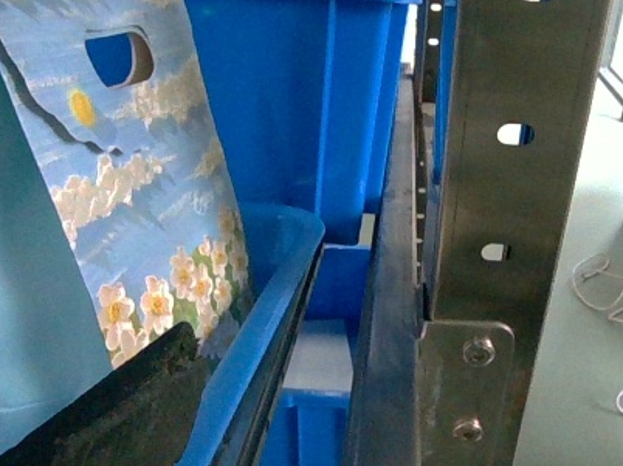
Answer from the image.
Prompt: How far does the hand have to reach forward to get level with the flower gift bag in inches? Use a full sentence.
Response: In the gripper's forward direction, the gap from the tips to the flower gift bag measures 3 inches.

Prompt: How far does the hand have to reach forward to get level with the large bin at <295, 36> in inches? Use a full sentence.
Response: In the gripper's forward direction, the gap from the tips to the large bin at <295, 36> measures 11 inches.

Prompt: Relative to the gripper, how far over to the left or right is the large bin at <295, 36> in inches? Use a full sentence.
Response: Relative to the jaws, the side-to-side position of the large bin at <295, 36> is 3 inches to the left.

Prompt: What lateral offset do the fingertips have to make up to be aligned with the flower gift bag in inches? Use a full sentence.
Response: The side-to-side move that centers the gripper on the flower gift bag is 4 inches to the left.

